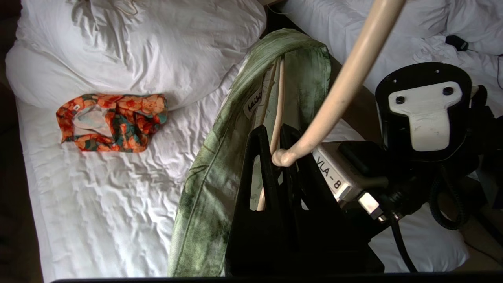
1. Turning the picture 90 degrees clockwise into portrait, which half would hold the white pillow near column 137, row 47, the top or bottom?
Top.
2. Splitting the image down the middle, would the left piece hold less or more of the white pillow near column 137, row 47 than the right piece?
More.
3. Could the gripper sweep through the whole right half of the photo and hit the orange patterned garment near column 114, row 121?
No.
